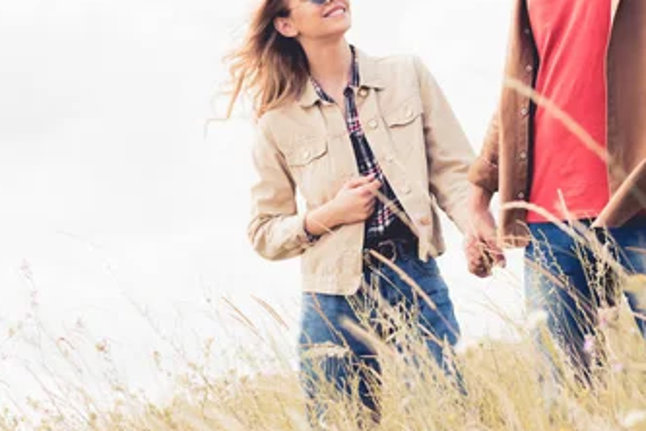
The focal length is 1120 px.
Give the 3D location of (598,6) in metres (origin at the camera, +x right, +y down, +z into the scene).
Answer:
(0.78, -0.59, 3.16)

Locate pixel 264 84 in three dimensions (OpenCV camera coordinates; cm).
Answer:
(-24, -54, 464)

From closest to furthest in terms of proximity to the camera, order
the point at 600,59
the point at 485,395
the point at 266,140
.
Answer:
the point at 600,59, the point at 485,395, the point at 266,140

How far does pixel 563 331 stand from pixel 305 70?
1747mm

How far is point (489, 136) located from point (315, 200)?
95cm

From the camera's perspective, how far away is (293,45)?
468cm

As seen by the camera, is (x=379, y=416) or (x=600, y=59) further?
(x=379, y=416)

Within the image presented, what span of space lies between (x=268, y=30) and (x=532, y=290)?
185 centimetres

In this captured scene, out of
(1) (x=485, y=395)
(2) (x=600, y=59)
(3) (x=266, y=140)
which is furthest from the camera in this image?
(3) (x=266, y=140)

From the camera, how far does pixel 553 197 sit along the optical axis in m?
3.32

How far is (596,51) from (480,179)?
71cm

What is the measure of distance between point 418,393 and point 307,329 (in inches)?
35.3

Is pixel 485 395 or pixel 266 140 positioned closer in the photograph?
pixel 485 395

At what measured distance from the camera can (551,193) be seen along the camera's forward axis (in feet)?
10.9

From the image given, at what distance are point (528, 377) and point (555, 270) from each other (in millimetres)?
883

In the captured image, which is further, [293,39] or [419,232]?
[293,39]

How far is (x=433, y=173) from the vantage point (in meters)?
4.35

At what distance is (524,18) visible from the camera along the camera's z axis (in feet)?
11.3

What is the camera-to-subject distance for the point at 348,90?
4.44 m

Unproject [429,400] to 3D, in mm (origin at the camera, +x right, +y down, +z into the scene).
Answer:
(335, 581, 3572)

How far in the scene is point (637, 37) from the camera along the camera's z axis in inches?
122

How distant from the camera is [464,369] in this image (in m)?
3.96

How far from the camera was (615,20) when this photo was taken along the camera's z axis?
10.1 ft
